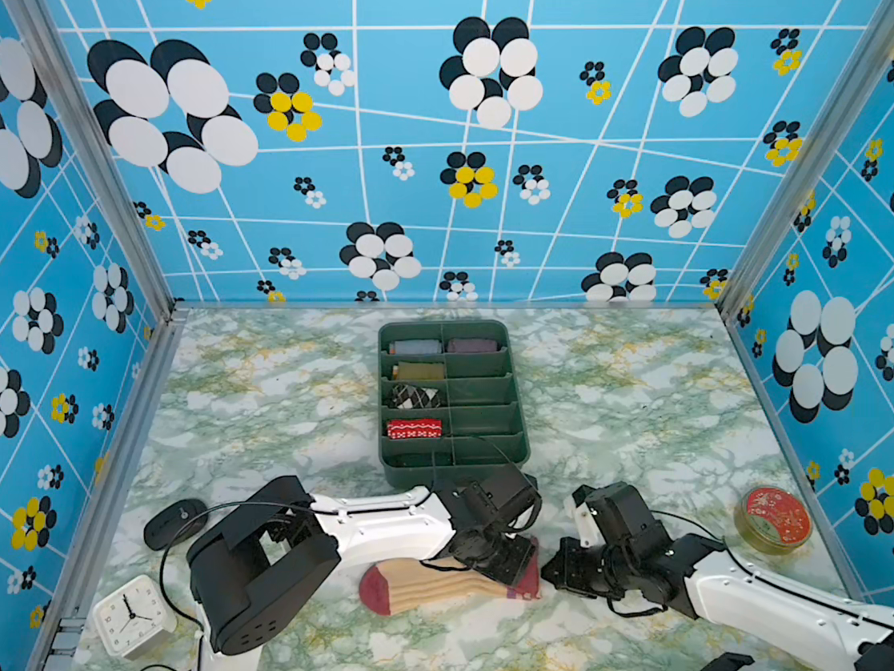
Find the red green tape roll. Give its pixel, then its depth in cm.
(778, 515), 89.5 cm
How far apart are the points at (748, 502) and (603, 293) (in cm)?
50.3
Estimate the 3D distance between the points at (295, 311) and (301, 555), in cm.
80.5
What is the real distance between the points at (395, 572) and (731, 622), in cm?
44.5
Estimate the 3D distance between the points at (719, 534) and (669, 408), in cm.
23.7
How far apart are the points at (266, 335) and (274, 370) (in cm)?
9.2
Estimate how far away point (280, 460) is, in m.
1.00
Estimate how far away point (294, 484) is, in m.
0.52
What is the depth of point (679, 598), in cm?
62.8
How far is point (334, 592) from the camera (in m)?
0.86
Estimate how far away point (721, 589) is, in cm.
57.6
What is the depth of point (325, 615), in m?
0.84
